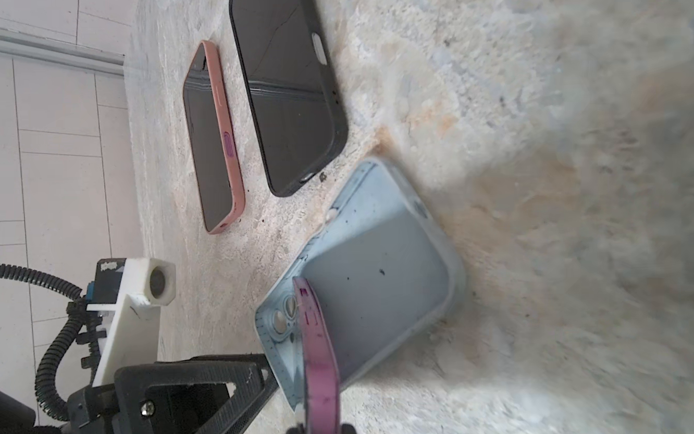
| less depth (the spot at pixel <601, 187> vs the spot at pixel <163, 246>) | spot at pixel <601, 187> |
| black-cased phone pixel | <285, 62> |
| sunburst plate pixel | Not found. |
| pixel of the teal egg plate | No teal egg plate visible. |
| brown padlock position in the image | Brown padlock not found. |
| pink-cased phone visible | Yep. |
